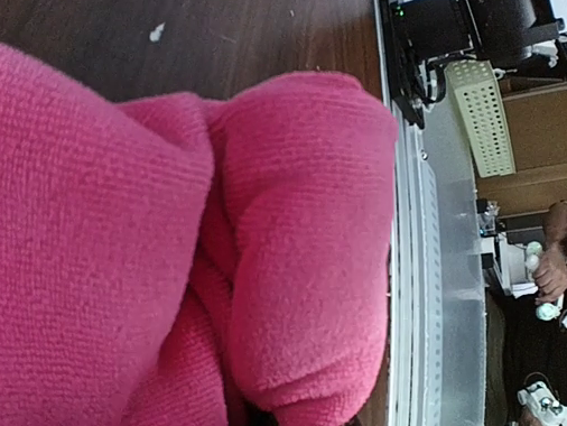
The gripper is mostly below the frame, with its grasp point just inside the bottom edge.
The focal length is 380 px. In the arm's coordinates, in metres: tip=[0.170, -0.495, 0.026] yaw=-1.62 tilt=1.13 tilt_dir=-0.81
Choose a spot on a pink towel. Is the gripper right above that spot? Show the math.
Pink towel: at (152, 264)
Going straight down, the gripper lands at: (243, 409)
Gap right in the picture ≈ -0.051 m
Gap up in the picture ≈ 0.036 m
Picture right, in the arm's axes = (cos(yaw), sin(yaw)) = (cos(-1.62), sin(-1.62)) = (-0.049, -0.999)
Picture up, in the arm's axes = (-sin(yaw), cos(yaw)) = (0.999, -0.049)
Move = gap right · picture right + gap up · picture up = -0.051 · (-0.049, -0.999) + 0.036 · (0.999, -0.049) = (0.038, 0.049) m
Target = tip + move = (0.170, -0.495) + (0.038, 0.049) = (0.208, -0.446) m
Distance to move = √(0.038² + 0.049²) = 0.062 m
Lined up (within 0.02 m)? 0.062 ≥ 0.02, so no
